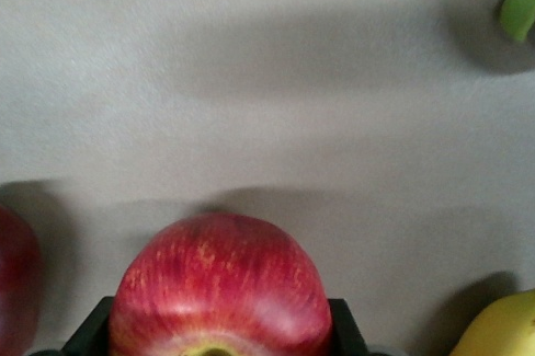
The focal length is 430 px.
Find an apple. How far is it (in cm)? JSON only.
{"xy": [220, 321], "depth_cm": 11.3}
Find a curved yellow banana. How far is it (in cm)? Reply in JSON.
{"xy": [525, 339], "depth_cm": 16.3}
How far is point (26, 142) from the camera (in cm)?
18.0
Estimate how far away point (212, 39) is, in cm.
16.8
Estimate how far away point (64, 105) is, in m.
0.176
